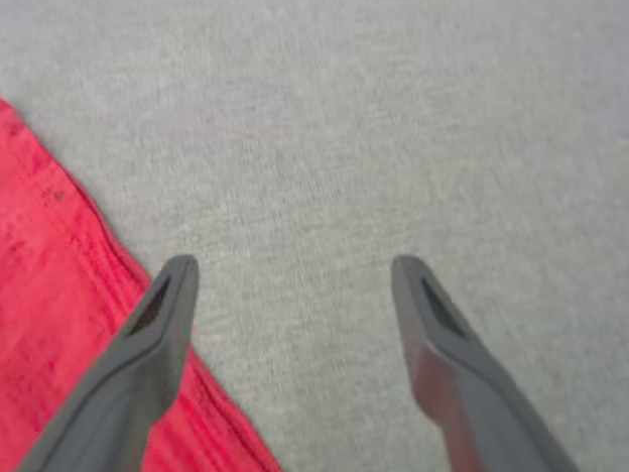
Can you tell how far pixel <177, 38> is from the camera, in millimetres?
266 mm
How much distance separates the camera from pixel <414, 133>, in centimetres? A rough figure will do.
21 cm
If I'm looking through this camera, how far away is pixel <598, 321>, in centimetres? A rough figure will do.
16 cm
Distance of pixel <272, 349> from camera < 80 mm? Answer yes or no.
no
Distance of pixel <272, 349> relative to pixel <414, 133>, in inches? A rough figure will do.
4 in
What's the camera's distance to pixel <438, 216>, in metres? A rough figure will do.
0.19 m
